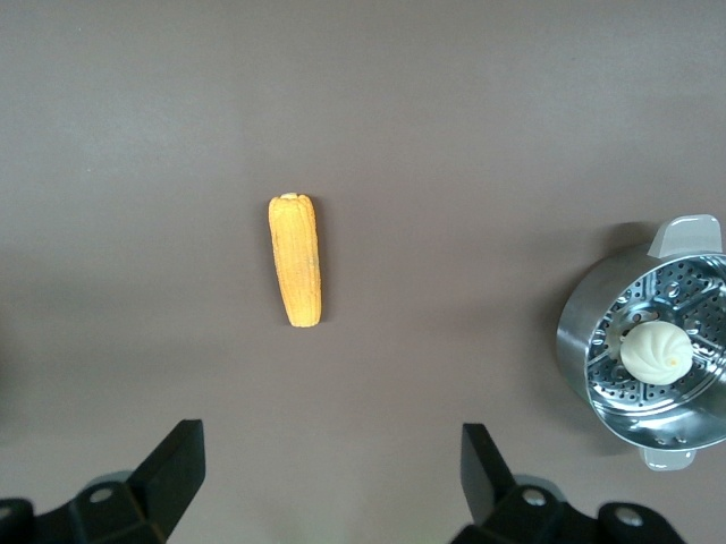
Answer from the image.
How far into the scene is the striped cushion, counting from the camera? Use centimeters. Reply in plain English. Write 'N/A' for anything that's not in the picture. N/A
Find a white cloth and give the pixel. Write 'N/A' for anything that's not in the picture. N/A
